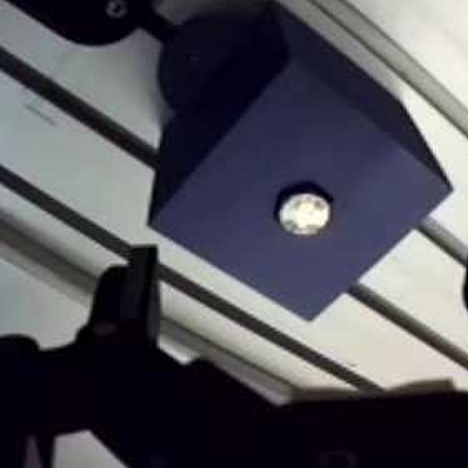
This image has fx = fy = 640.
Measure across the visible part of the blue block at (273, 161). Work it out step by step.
True span: about 11.2 cm
Edge pixels: (158, 66), (385, 254)
Span in pixels = sqrt((385 - 158)^2 + (254 - 66)^2) = 295 px
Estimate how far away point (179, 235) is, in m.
0.213
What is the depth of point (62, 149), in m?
0.278
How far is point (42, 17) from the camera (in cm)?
23.3
